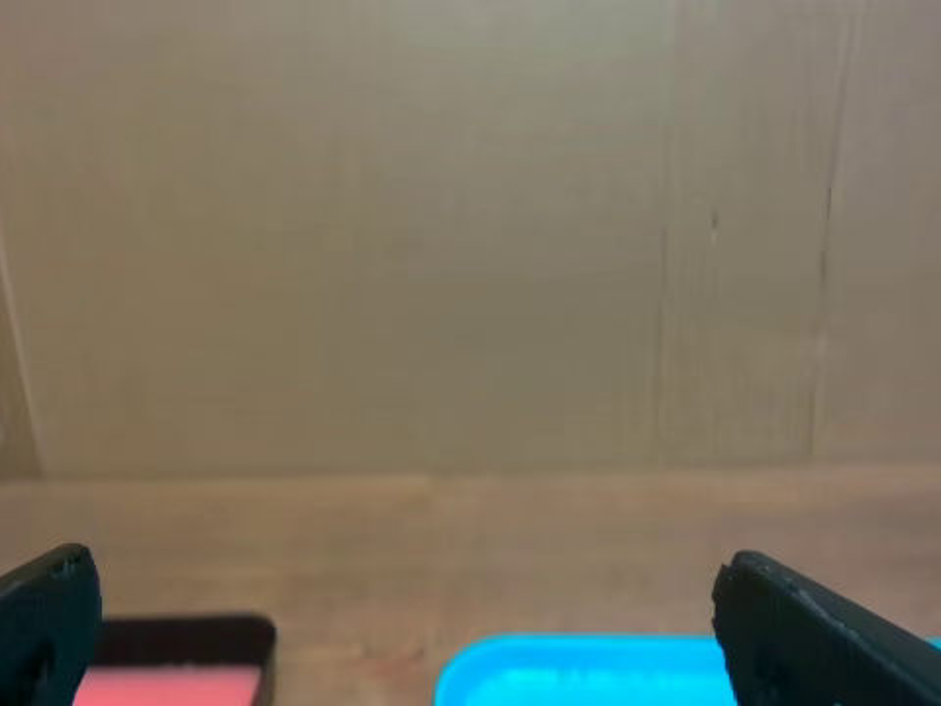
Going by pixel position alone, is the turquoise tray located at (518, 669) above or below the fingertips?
Below.
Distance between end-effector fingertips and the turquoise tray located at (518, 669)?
33.1 centimetres.
